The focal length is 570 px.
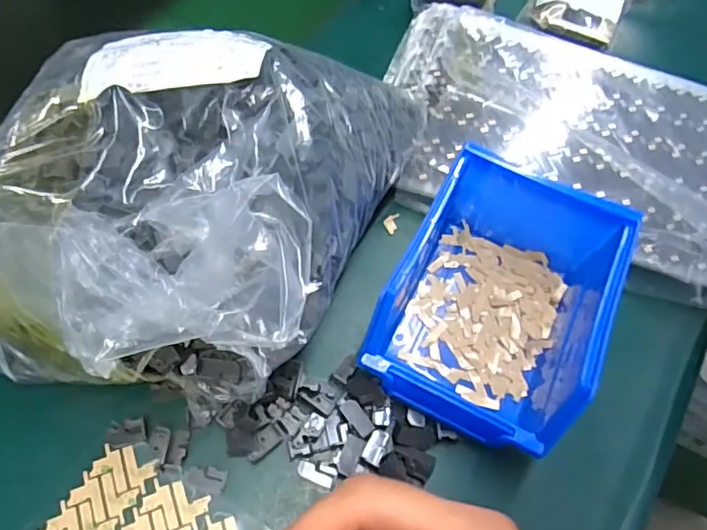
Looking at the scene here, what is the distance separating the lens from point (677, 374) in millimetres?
355

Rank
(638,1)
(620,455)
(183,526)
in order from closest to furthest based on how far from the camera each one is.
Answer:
(183,526) < (620,455) < (638,1)

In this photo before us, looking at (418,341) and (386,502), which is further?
(418,341)

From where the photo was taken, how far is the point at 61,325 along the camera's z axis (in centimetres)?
21.6

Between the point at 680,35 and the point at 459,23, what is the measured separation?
0.793 feet

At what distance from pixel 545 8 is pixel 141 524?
48.6cm

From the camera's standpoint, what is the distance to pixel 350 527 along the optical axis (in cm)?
17.2

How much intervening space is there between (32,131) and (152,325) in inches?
5.17

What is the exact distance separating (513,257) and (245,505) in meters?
0.225

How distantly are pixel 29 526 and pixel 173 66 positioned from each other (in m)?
0.244

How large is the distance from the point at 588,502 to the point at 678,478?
102.9 centimetres

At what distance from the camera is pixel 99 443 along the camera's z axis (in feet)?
0.980

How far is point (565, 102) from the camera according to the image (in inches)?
17.36

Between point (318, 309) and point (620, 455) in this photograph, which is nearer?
point (318, 309)

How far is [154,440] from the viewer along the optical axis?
11.87 inches

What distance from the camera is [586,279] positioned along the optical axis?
0.363m

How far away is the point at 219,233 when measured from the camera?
0.845 feet

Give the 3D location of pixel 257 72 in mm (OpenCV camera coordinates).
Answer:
(-46, -92, 266)

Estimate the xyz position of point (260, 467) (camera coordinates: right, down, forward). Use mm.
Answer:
(-51, 110, 306)

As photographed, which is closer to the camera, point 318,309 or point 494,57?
point 318,309

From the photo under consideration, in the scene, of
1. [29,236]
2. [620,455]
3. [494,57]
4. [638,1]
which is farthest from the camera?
[638,1]

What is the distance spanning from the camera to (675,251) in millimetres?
371

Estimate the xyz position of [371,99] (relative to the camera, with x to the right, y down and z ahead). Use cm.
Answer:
(1.0, -9.9, 34.1)
